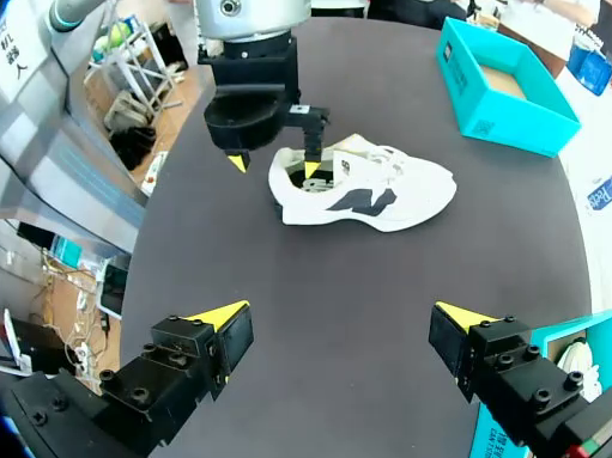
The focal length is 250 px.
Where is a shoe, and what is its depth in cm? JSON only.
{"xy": [386, 189], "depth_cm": 34.2}
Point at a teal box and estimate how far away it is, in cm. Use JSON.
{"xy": [537, 123], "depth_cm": 39.8}
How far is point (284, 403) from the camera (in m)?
0.284
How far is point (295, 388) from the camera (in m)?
0.295
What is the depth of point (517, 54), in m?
0.540
